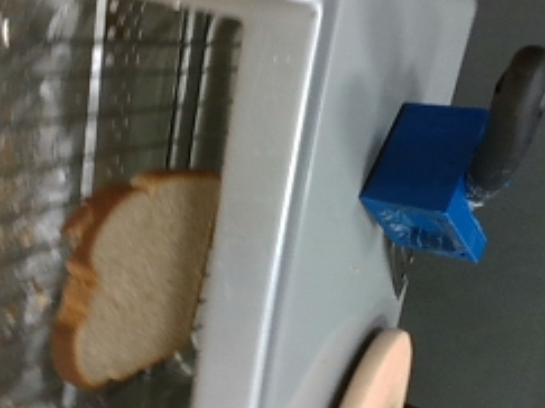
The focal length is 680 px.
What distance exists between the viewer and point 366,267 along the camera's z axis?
32.1cm

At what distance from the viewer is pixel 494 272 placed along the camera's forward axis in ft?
1.731

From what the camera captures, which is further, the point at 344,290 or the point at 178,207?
the point at 178,207

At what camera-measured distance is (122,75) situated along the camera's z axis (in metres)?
0.400

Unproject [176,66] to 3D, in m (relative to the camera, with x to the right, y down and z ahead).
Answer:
(-0.062, -0.088, 0.439)

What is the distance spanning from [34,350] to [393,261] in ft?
0.705

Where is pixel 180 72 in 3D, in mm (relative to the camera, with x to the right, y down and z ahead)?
(-59, -85, 444)

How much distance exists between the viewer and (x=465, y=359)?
55.4 cm

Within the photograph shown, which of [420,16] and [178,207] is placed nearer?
[420,16]

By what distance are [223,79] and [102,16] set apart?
0.115 m

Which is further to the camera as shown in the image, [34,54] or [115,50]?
[115,50]

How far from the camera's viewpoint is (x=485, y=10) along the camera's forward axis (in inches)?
19.83

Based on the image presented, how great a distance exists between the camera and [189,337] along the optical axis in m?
0.394

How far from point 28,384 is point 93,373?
0.106 meters

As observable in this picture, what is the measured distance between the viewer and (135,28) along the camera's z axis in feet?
1.300

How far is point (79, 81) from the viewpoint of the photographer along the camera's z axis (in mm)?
373

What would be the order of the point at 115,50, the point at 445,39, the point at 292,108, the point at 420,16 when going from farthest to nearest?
the point at 115,50, the point at 445,39, the point at 420,16, the point at 292,108

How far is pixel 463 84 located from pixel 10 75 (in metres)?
0.332

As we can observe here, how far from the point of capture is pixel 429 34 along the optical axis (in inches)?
11.83

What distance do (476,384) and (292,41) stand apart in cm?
42.5

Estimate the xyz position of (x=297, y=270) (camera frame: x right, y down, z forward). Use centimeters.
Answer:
(0.9, 2.4, 24.6)

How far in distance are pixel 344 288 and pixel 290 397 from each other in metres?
0.052

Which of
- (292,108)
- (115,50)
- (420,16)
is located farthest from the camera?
(115,50)
